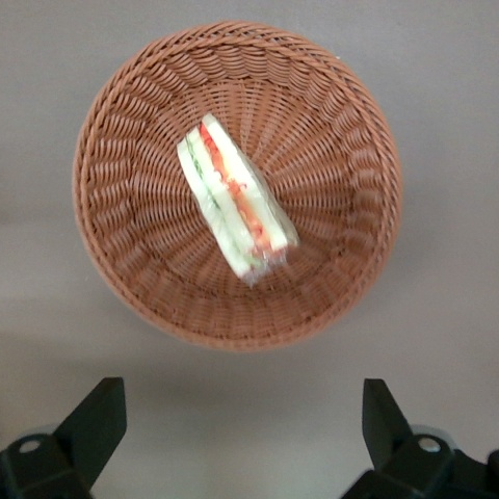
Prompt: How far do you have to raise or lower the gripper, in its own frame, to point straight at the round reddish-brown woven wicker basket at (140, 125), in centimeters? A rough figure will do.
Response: Up 14 centimeters.

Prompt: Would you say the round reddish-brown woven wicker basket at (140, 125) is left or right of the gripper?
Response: Left.

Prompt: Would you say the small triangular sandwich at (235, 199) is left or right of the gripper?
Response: Left.

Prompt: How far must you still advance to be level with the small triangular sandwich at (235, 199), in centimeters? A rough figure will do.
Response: 16 centimeters.

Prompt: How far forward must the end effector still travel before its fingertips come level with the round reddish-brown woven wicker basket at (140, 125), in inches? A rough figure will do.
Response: 9 inches.

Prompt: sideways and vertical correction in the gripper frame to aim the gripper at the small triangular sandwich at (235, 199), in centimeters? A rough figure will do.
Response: Left 2 centimeters, then up 7 centimeters.

